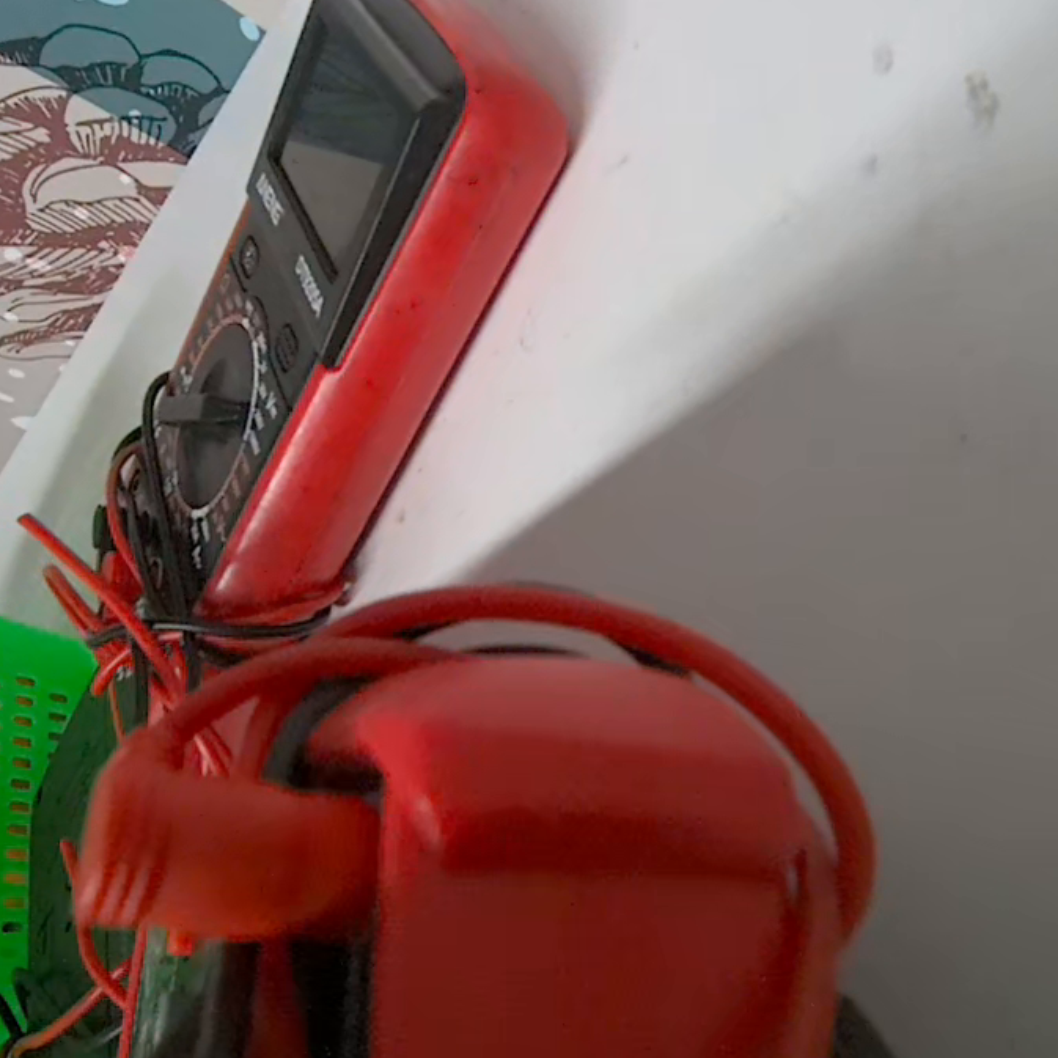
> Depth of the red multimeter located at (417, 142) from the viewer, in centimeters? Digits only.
20.5
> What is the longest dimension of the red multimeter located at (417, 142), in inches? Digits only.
5.4
